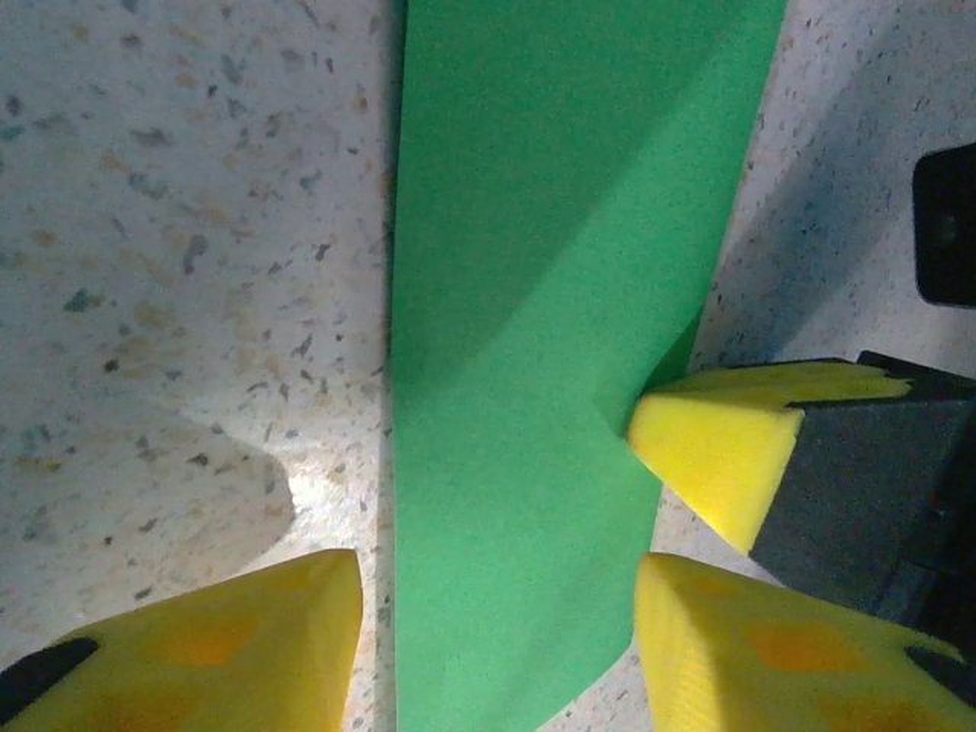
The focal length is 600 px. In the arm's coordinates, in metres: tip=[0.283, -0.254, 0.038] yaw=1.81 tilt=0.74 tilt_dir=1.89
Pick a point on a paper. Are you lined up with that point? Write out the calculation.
Paper: at (574, 136)
Going straight down, the gripper lands at: (401, 504)
Offset right in the image ≈ 0.041 m
Offset up in the image ≈ 0.064 m
Image right, in the arm's axes = (cos(yaw), sin(yaw)) = (cos(1.81), sin(1.81)) = (-0.237, 0.972)
Image up, in the arm's axes = (-sin(yaw), cos(yaw)) = (-0.972, -0.237)
Move = offset right × image right + offset up × image up = 0.041 × (-0.237, 0.972) + 0.064 × (-0.972, -0.237) = (-0.072, 0.025) m
Target = tip + move = (0.283, -0.254) + (-0.072, 0.025) = (0.211, -0.229) m
Length of the move = √((-0.072)² + 0.025²) = 0.076 m
Lined up (within 0.02 m)? 0.076 ≥ 0.02, so no
